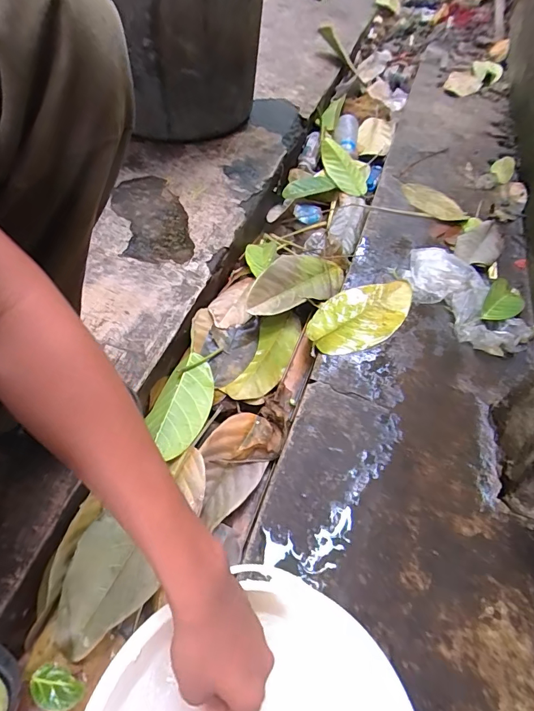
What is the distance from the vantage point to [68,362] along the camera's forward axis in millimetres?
250

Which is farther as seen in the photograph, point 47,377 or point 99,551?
point 99,551

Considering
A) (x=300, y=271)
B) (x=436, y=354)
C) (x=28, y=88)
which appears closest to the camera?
(x=28, y=88)

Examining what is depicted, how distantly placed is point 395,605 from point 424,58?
1.517m

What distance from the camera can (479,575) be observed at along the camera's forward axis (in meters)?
0.436

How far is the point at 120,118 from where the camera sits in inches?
11.18

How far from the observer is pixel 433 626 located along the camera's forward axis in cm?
40.8

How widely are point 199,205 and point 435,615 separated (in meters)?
0.731

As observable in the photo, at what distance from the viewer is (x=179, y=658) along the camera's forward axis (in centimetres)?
28.5

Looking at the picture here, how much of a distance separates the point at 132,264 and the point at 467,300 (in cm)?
54.8

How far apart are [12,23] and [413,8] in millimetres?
1674

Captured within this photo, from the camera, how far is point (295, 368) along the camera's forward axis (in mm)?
648

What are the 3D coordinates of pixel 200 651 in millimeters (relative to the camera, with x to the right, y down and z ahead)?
(-45, 201, 277)

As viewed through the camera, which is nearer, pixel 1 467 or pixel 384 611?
pixel 384 611

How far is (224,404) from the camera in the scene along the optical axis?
1.951ft

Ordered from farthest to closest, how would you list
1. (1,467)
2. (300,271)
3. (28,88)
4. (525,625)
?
1. (300,271)
2. (1,467)
3. (525,625)
4. (28,88)

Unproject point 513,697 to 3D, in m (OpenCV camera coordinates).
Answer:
(0.229, 0.317, 0.378)

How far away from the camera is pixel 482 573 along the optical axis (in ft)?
1.437

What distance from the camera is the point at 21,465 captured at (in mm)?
492

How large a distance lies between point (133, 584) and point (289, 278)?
19.83 inches

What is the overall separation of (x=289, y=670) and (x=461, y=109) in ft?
4.140

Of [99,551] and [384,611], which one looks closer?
[384,611]

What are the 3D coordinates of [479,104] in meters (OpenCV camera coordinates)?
(0.564, -0.668, 1.083)
